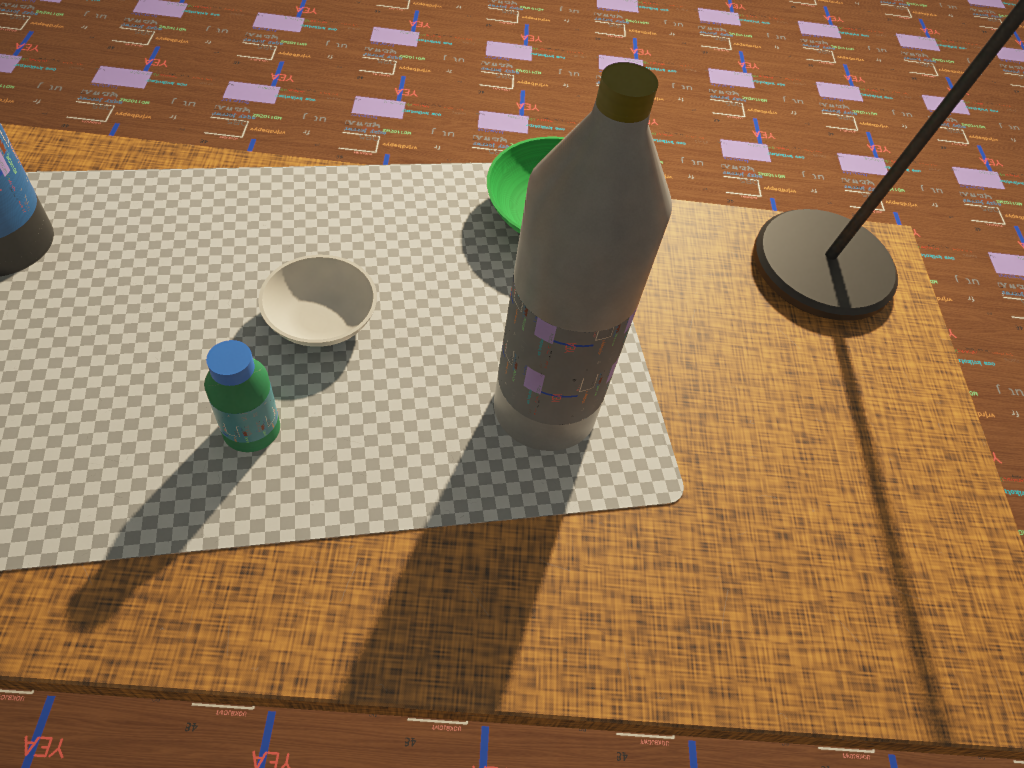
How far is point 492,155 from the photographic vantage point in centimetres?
190.9

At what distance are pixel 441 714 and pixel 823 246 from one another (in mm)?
571

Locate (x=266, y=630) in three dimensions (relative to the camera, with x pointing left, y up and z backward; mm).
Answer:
(167, -168, -534)

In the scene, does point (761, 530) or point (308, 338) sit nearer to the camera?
point (761, 530)

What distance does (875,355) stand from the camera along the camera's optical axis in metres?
0.73

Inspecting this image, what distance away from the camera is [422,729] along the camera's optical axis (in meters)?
1.16

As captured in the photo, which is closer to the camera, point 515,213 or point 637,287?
point 637,287

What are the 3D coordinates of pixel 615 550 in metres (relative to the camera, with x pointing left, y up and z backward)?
(-0.078, -0.126, -0.595)

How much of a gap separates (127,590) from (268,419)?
15.0cm

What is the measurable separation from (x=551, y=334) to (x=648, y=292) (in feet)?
0.85

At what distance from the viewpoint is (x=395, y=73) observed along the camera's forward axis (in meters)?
2.05

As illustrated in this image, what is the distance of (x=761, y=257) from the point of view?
0.77 m

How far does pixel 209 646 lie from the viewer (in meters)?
0.52

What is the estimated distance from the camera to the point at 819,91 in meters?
2.21

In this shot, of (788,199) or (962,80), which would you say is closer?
(962,80)

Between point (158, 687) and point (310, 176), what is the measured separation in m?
0.49

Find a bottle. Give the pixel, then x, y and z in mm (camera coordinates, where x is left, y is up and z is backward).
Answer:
[582, 265], at (-41, 69, -460)

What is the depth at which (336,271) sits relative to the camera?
0.70 meters
